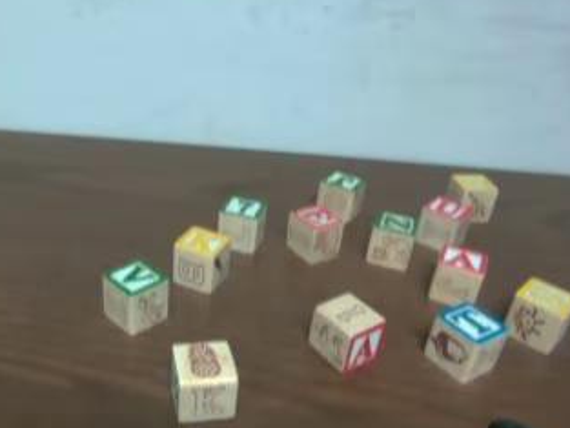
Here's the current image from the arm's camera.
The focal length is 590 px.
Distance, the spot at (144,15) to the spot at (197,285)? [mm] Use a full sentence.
The vector from the spot at (144,15) to the spot at (197,285) has a length of 300 millimeters.
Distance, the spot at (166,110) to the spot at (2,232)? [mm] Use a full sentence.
The vector from the spot at (166,110) to the spot at (2,232) has a length of 233 millimeters.
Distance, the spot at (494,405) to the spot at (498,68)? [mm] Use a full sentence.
The vector from the spot at (494,405) to the spot at (498,68) has a length of 360 millimeters.
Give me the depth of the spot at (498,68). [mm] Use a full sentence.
The depth of the spot at (498,68) is 600 millimeters.
